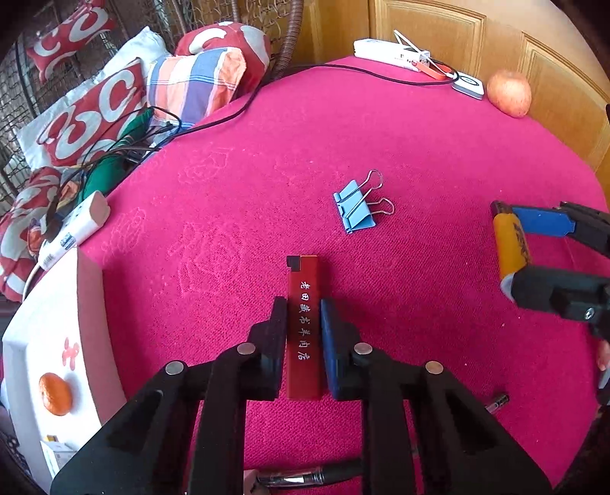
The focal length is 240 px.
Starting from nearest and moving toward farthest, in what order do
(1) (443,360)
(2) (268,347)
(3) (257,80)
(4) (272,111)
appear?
(2) (268,347) < (1) (443,360) < (4) (272,111) < (3) (257,80)

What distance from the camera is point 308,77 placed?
309 mm

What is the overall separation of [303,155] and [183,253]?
13.3cm

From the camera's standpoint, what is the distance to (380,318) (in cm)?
12.4

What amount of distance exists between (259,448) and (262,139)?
10.25 inches

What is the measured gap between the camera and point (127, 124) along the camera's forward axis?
424 mm

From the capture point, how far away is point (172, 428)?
4.4 centimetres

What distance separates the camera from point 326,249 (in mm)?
150

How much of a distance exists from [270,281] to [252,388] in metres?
0.081

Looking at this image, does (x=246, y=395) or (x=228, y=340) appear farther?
(x=228, y=340)

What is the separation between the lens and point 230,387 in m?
0.061

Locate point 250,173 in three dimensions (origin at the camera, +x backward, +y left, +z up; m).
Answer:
(-0.197, 0.046, 0.067)

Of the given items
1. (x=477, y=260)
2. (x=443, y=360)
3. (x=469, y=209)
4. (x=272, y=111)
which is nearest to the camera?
(x=443, y=360)

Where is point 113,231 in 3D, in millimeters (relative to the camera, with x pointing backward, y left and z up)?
(-189, 199, 18)

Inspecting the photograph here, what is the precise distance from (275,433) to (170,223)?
0.178 meters

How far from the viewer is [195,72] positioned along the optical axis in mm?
271

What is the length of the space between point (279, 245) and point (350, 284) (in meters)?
0.053

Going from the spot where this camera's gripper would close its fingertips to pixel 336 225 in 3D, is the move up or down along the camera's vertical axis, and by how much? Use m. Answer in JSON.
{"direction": "up", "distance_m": 0.051}

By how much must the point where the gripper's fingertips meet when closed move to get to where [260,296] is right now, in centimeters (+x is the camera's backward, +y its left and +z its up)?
(-0.9, 2.5, 0.6)

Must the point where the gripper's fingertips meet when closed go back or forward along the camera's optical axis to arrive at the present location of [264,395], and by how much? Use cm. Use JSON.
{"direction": "back", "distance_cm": 6.3}

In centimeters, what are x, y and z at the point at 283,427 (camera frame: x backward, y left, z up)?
(-9.8, 1.0, -9.5)

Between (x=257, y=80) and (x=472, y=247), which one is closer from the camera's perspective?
(x=472, y=247)

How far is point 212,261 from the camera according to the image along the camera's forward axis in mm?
156

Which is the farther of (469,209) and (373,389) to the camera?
(469,209)

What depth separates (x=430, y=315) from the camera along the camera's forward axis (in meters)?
0.119

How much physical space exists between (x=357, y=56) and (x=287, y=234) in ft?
1.538

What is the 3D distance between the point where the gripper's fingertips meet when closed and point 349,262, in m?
0.042
